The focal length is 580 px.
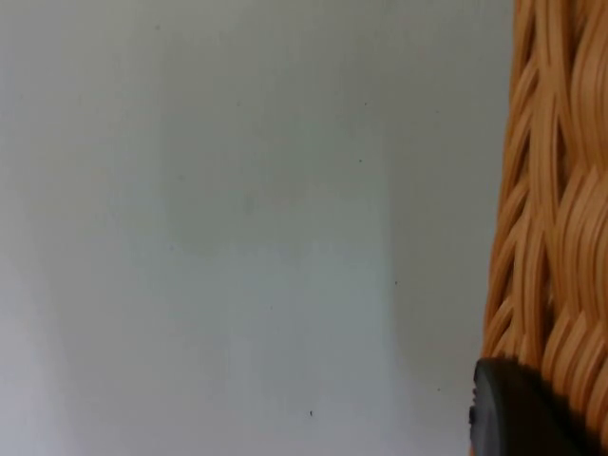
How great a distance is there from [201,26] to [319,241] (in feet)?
0.294

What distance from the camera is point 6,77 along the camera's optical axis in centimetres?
17.7

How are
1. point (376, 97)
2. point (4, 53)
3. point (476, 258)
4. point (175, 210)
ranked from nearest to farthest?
point (4, 53)
point (175, 210)
point (376, 97)
point (476, 258)

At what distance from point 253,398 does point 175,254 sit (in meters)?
0.066

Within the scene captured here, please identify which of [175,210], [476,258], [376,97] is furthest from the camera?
[476,258]

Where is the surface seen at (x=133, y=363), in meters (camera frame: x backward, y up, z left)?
(-0.205, -0.044, 0.061)

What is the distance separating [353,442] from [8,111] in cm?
18.3

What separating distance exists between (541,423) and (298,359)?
13.0 centimetres

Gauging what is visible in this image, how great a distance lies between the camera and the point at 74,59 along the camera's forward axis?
18.4cm

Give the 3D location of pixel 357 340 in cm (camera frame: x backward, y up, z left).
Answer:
(-24.5, -4.3, -2.1)

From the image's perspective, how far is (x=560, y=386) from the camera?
4.55 inches

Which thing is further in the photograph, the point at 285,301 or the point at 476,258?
the point at 476,258

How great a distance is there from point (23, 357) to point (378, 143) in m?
0.150

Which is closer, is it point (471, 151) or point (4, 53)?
point (4, 53)

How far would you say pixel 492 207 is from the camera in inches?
10.55

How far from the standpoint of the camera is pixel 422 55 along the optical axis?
0.240 meters

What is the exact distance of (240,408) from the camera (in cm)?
22.6

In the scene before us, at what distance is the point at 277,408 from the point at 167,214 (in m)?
0.090

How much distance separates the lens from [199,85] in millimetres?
202

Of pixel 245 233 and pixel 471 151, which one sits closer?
pixel 245 233

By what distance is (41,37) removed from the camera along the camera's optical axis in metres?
0.179

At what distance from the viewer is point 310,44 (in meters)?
0.218

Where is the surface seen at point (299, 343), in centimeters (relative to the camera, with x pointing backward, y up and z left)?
(-23.3, -4.2, 0.3)
